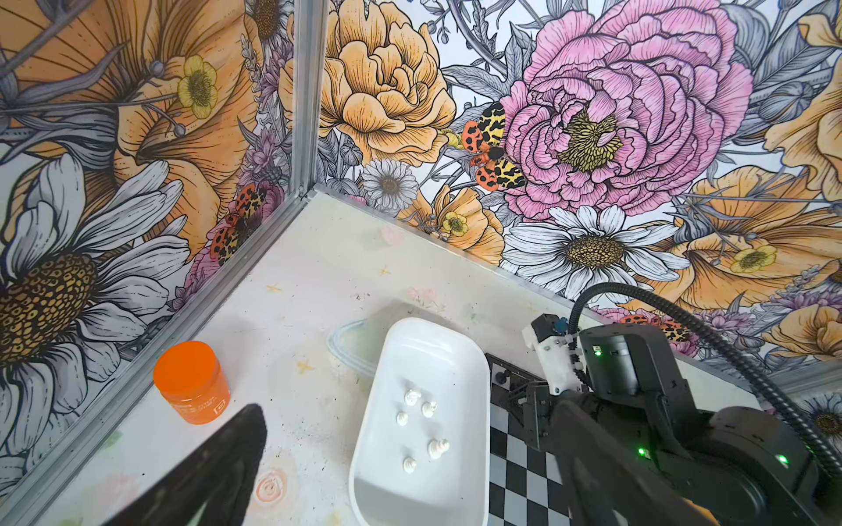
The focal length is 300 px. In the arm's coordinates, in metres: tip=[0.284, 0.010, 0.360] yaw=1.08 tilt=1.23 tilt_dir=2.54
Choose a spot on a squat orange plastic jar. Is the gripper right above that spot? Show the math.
Squat orange plastic jar: at (191, 382)
Going straight down, the gripper lands at: (316, 516)
Error right in the picture ≈ -0.145 m
Error up in the picture ≈ 0.086 m
Picture right, in the arm's axes = (cos(yaw), sin(yaw)) = (cos(1.08), sin(1.08)) = (0.471, 0.882)
Picture up, in the arm's axes = (-sin(yaw), cos(yaw)) = (-0.882, 0.471)
Move = error right × picture right + error up × picture up = -0.145 × (0.471, 0.882) + 0.086 × (-0.882, 0.471) = (-0.144, -0.087) m
Target = tip + move = (0.284, 0.010) + (-0.144, -0.087) = (0.140, -0.077) m
Length of the move = √((-0.144)² + (-0.087)²) = 0.168 m
Lined up (within 0.02 m)? 0.168 ≥ 0.02, so no
